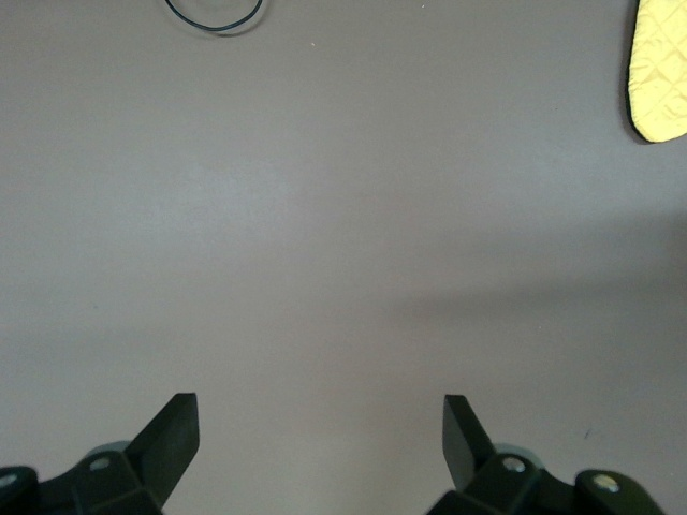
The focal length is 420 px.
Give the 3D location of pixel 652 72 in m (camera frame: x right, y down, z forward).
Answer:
(0.399, -0.248, 0.540)

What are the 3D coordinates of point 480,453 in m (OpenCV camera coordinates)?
(0.037, 0.053, 0.115)

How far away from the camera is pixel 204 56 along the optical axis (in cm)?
56.7

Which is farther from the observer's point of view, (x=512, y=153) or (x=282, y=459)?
(x=282, y=459)

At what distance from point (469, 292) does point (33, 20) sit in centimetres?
71.0

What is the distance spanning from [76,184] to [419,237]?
494 mm

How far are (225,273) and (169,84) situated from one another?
274 millimetres

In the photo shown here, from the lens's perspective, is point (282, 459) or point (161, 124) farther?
point (282, 459)

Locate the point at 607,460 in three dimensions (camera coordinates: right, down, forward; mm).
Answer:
(386, 295, 611)

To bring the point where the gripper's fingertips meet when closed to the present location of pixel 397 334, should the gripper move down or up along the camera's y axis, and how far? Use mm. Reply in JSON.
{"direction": "down", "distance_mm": 41}

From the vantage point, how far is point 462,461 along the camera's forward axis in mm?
127

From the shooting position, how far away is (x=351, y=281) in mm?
592

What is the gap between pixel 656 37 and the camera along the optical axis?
0.535 m

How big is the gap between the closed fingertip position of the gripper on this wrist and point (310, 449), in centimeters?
50.9

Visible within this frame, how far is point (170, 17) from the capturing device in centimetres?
56.3

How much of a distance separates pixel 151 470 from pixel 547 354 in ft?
1.954

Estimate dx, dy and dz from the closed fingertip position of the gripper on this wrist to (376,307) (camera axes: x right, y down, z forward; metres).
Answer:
(0.052, 0.002, 0.431)

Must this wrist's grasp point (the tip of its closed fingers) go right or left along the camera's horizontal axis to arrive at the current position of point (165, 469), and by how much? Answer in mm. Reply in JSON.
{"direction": "left", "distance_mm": 45}

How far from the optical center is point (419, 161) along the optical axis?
57.3cm

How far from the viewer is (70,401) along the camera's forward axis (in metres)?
0.625

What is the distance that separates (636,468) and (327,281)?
0.534 m

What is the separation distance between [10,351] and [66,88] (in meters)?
0.396

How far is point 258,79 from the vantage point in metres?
0.569

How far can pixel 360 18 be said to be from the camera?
55.7cm

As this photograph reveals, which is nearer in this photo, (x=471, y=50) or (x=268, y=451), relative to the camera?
(x=471, y=50)
